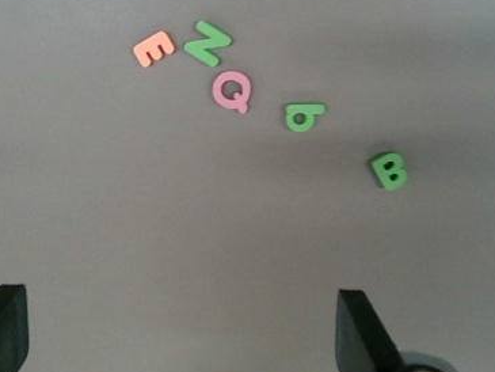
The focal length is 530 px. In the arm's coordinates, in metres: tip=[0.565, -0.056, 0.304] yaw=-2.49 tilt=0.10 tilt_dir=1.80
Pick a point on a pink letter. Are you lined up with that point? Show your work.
Pink letter: pixel (236, 102)
Going straight down, the gripper lands at: (218, 122)
Offset right in the image ≈ 0.016 m
Offset up in the image ≈ 0.019 m
Image right, in the arm's axes = (cos(yaw), sin(yaw)) = (cos(-2.49), sin(-2.49)) = (-0.795, -0.606)
Image up, in the arm's axes = (-sin(yaw), cos(yaw)) = (0.606, -0.795)
Move = offset right × image right + offset up × image up = 0.016 × (-0.795, -0.606) + 0.019 × (0.606, -0.795) = (-0.001, -0.025) m
New position = tip + move = (0.565, -0.056) + (-0.001, -0.025) = (0.564, -0.081) m
Distance to move = √((-0.001)² + (-0.025)²) = 0.025 m
Lined up (within 0.02 m)? 0.025 ≥ 0.02, so no
